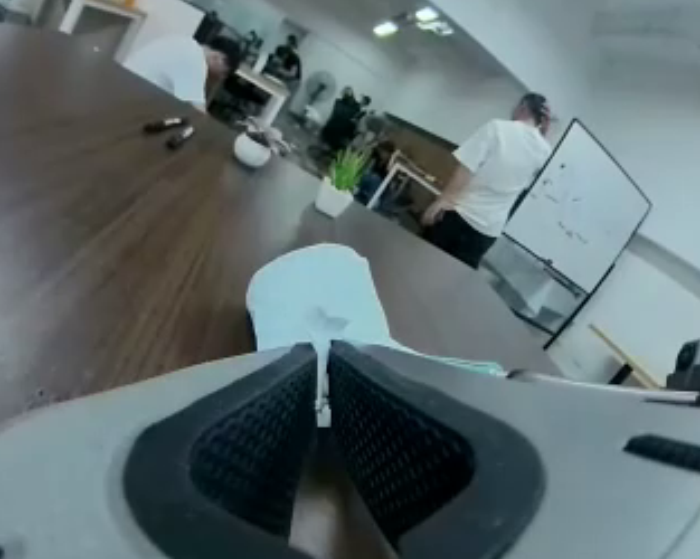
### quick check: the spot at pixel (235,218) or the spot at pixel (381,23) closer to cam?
The spot at pixel (235,218).

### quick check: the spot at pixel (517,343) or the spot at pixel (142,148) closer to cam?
The spot at pixel (142,148).

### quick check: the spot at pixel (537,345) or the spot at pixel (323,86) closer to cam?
The spot at pixel (537,345).

